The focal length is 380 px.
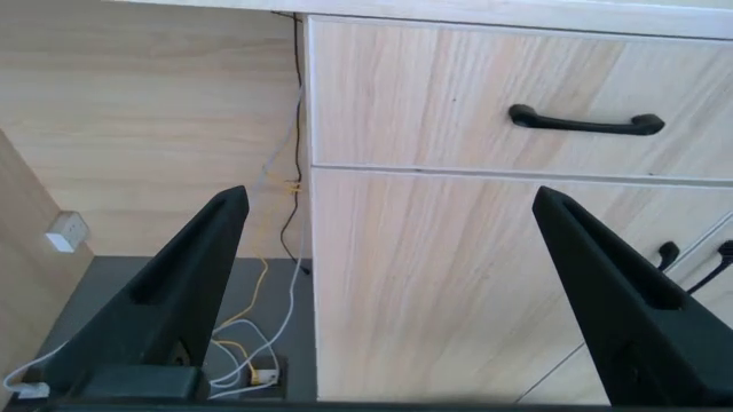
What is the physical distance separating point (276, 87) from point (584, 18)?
0.619m

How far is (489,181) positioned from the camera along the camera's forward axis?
36.7 centimetres

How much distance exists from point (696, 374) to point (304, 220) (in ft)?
3.311

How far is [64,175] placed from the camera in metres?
0.947

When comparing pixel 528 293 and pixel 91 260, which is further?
pixel 91 260

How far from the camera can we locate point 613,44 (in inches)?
10.34

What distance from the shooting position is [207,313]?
10.0cm

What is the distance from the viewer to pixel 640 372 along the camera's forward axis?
0.082 metres

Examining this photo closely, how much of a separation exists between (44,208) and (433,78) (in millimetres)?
1079

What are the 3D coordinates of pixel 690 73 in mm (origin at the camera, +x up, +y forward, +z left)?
(110, 283, -245)

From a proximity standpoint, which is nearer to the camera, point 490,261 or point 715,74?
point 715,74

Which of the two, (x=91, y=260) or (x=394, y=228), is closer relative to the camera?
(x=394, y=228)

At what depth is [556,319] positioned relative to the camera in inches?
24.38

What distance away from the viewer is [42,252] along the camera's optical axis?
0.941 m

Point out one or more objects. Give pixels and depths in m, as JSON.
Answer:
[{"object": "black handle", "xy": [586, 125], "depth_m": 0.299}]

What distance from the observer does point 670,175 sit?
36.9cm

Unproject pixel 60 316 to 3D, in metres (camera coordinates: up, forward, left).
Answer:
(-0.266, 1.016, 0.833)

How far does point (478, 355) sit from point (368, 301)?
30.6cm
